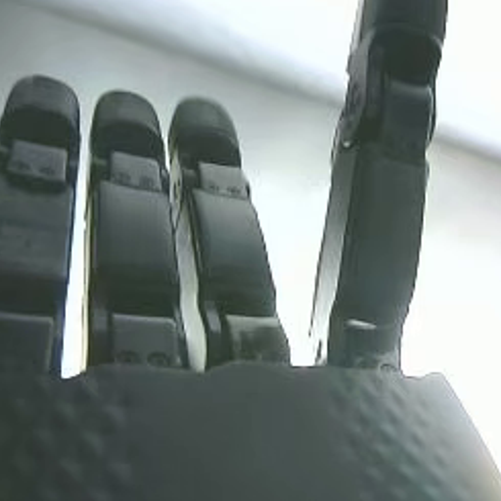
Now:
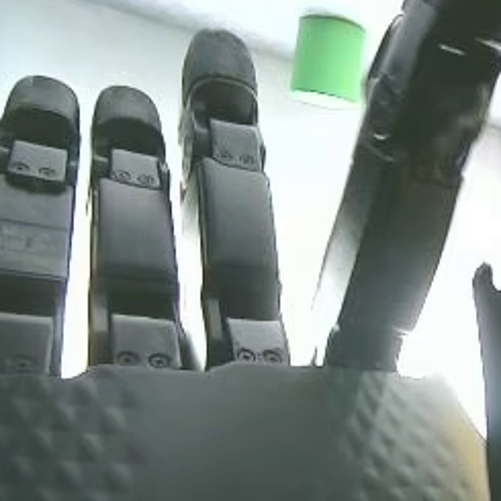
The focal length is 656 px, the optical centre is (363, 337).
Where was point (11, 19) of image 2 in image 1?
[95, 64]
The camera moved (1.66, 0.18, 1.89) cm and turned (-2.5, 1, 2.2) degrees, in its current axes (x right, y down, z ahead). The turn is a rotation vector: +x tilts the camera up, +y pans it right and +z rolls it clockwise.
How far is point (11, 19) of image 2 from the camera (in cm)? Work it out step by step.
Same point in image 1: (95, 64)
Lens distortion: too large to triangulate
Depth by eye: about 27.8 cm
